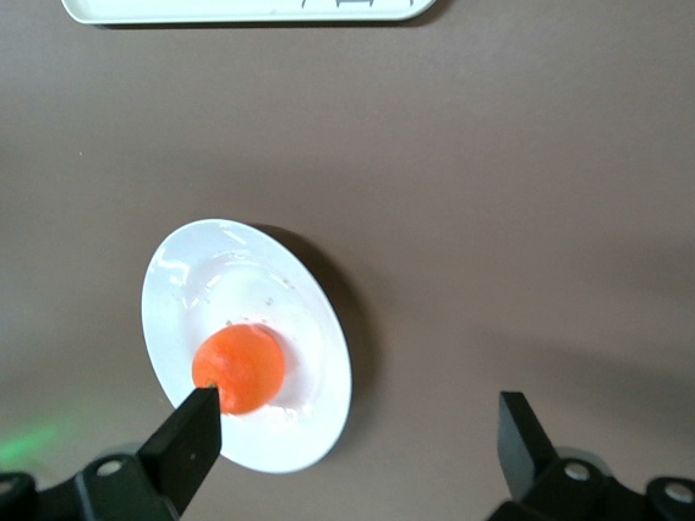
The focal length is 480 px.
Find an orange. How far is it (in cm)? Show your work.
Location: (240, 361)
Opposite edges: (211, 337), (271, 398)
Size in pixels = sqrt((271 - 211)^2 + (398 - 337)^2) = 86 px
Real size ≈ 7.1 cm
Distance from the camera = focal length * real size / size in pixels = 480 * 7.1 / 86 = 39.6 cm
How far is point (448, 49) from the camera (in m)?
0.310
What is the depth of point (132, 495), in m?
0.095
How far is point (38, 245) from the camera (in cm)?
55.2
